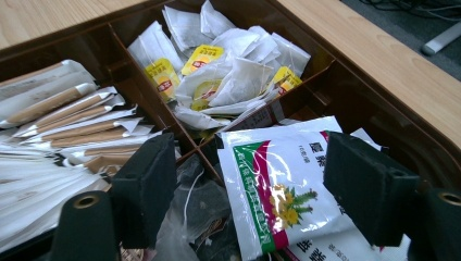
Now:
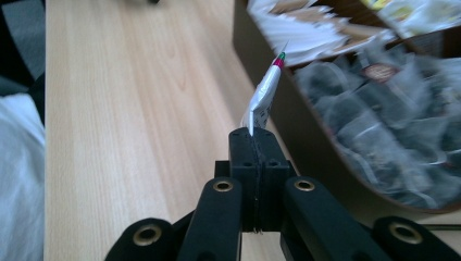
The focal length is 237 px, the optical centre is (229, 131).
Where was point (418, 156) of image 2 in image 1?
out of view
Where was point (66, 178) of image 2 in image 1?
out of view
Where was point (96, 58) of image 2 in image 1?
out of view
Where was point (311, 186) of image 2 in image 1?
on the gripper
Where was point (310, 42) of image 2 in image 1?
[34, 207]
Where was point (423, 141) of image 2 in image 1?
out of view
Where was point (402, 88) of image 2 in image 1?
out of view
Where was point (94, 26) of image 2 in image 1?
out of view
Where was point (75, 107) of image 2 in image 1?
out of view
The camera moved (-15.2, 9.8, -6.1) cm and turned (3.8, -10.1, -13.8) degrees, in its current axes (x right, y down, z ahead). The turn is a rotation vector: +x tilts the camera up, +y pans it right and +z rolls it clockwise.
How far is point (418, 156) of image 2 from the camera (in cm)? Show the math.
In image 1: out of view, so can't triangulate
Depth ≈ 14.8 cm
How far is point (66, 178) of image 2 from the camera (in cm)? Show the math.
In image 1: out of view, so can't triangulate
Depth ≈ 18.4 cm
